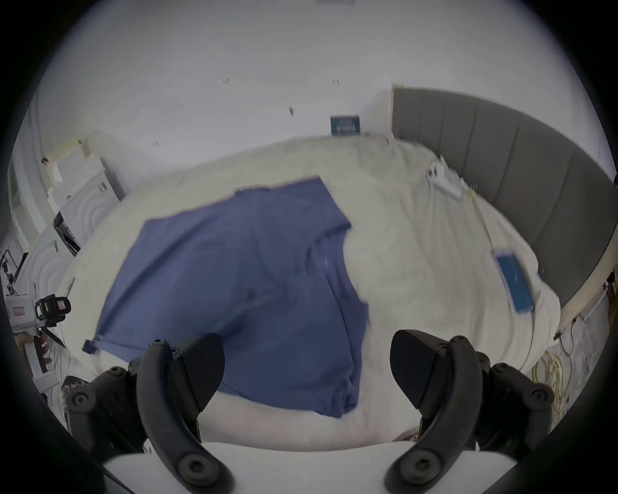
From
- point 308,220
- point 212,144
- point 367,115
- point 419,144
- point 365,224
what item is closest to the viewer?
point 365,224

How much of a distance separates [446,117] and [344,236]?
1.934 feet

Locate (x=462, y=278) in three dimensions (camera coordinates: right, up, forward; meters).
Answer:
(0.262, -0.053, 0.239)

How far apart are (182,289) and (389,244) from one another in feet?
1.320

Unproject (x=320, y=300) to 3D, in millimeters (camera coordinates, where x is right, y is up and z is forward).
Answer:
(16, -78, 263)

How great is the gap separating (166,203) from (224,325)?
2.069 ft

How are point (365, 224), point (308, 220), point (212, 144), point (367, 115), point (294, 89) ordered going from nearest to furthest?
point (365, 224), point (308, 220), point (294, 89), point (367, 115), point (212, 144)

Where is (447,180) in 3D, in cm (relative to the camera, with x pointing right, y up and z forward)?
(38.8, 18.7, 39.5)

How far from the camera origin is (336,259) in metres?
0.310

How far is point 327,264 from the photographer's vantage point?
12.00 inches

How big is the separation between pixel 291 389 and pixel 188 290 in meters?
0.252

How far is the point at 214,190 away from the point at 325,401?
656 millimetres

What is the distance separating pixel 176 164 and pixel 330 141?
1.059 metres

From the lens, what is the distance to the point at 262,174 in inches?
23.13

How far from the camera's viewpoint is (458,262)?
261 mm

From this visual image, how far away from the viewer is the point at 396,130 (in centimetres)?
78.6

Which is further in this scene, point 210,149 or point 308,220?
point 210,149

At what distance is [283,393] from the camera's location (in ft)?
0.593

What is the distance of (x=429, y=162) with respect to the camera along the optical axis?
50.9 centimetres

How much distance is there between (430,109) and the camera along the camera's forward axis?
1.535 ft

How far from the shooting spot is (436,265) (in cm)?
26.7

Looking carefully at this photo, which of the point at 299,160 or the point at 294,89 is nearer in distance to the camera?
the point at 299,160

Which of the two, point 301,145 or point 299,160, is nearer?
point 299,160
